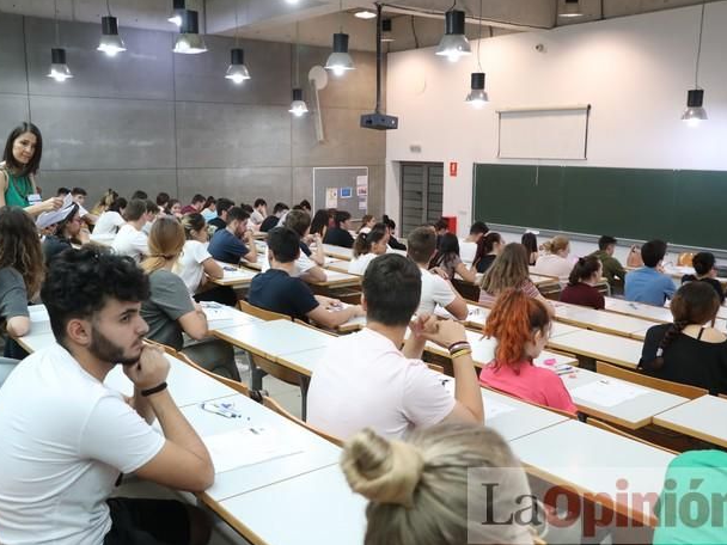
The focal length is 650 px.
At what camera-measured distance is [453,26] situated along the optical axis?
632cm

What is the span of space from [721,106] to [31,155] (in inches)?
339

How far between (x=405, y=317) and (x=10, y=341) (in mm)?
2768

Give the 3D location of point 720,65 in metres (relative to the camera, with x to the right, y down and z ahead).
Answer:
(4.76, -2.77, 8.86)

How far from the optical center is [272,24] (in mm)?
10802

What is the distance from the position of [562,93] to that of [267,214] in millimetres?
5644

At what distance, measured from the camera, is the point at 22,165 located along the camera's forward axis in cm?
400

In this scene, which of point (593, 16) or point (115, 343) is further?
point (593, 16)

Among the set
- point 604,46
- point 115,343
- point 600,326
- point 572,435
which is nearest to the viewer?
point 115,343

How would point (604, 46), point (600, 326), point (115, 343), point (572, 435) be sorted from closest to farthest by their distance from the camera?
point (115, 343) → point (572, 435) → point (600, 326) → point (604, 46)

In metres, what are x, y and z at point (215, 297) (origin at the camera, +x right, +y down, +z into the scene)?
(-1.44, 0.24, 6.33)

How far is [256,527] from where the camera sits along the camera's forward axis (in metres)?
1.77

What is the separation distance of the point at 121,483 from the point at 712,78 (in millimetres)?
9315

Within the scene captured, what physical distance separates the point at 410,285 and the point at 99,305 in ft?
3.63

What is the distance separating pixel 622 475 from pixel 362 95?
1248cm

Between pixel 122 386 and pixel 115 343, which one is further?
pixel 122 386

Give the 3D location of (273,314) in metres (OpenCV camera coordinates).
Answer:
(-0.60, 0.28, 4.34)

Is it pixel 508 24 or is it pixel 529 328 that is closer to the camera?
pixel 529 328

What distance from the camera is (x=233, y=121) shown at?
12.2m

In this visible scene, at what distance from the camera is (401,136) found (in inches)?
545

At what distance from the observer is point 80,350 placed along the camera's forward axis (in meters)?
1.86

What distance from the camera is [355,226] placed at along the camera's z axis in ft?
44.7

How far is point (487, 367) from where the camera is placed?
315cm
